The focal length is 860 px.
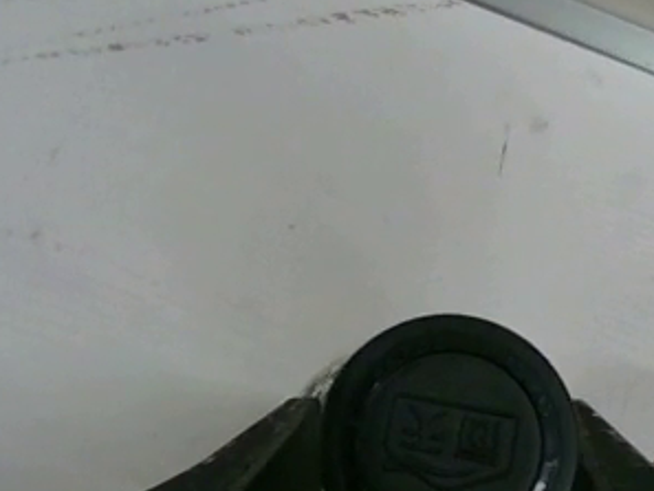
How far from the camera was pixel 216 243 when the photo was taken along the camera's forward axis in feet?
1.21

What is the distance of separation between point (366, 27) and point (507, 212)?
0.11 metres

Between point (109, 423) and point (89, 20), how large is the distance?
177mm

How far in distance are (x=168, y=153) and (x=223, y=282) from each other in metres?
0.06

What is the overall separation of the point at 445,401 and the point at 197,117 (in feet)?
0.92

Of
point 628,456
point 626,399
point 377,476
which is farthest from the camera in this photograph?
point 626,399

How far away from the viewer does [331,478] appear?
4.97 inches

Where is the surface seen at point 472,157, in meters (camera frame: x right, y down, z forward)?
(0.064, -0.039, 0.379)

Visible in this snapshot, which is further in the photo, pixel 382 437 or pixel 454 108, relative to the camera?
pixel 454 108

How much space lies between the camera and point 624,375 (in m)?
0.34

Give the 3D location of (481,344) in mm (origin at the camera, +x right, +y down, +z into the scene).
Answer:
(24, 15, 130)

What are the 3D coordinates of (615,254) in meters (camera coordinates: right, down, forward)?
(0.126, 0.003, 0.363)

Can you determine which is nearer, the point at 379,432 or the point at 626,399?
the point at 379,432

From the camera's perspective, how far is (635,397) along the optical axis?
13.47 inches

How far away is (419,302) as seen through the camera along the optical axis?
358mm

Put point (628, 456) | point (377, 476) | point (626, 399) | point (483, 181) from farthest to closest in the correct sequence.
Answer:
point (483, 181)
point (626, 399)
point (377, 476)
point (628, 456)

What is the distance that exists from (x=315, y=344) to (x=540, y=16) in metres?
0.19

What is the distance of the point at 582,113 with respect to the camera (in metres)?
0.38

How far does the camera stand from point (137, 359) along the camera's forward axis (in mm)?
355

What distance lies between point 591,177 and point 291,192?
132 millimetres

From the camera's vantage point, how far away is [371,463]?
0.12 m

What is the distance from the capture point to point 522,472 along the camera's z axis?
119 mm

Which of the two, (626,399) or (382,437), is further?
(626,399)
